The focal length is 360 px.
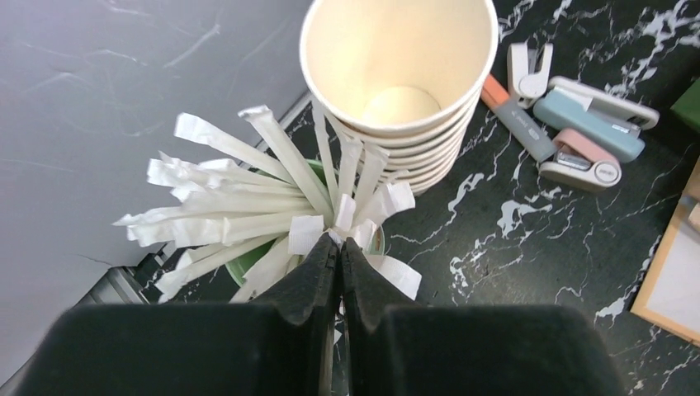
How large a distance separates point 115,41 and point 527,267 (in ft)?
1.33

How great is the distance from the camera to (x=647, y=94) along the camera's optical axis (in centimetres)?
36.4

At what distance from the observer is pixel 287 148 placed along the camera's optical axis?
219mm

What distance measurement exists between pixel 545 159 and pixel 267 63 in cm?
30.7

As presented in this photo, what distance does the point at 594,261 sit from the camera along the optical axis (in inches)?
13.66

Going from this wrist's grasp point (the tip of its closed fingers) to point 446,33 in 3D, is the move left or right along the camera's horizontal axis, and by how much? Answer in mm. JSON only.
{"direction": "right", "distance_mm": 57}

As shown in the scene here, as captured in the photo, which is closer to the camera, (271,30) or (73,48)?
(73,48)

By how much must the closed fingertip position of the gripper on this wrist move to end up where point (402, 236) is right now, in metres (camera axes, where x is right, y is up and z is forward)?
(0.066, -0.020, 0.235)

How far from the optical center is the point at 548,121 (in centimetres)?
36.6

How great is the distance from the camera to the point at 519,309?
0.03 m

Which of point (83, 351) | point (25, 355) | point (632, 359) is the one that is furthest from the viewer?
point (25, 355)

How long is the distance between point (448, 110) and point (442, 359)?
144 mm

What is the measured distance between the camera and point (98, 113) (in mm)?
279

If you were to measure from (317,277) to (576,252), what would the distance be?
35.0cm

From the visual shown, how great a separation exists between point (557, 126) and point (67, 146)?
0.45m

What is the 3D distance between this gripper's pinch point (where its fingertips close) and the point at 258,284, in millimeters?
63

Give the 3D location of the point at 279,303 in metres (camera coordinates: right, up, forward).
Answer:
(-0.014, -0.023, 0.079)

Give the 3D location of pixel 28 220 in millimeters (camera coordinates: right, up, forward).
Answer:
(-269, -16, 301)

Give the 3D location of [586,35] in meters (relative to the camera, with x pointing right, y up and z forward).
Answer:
(0.266, 0.182, 0.386)

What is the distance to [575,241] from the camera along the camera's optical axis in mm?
353

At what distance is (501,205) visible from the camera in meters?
0.37

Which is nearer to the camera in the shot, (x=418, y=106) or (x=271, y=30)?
(x=418, y=106)

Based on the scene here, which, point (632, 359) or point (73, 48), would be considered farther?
point (632, 359)

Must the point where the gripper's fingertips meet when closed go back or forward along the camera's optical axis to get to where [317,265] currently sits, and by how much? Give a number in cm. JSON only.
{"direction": "back", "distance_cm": 4.1}

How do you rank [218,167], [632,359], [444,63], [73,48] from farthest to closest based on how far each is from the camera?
1. [632,359]
2. [73,48]
3. [444,63]
4. [218,167]

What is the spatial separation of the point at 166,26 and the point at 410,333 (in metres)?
0.31

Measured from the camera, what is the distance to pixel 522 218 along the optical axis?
1.200 ft
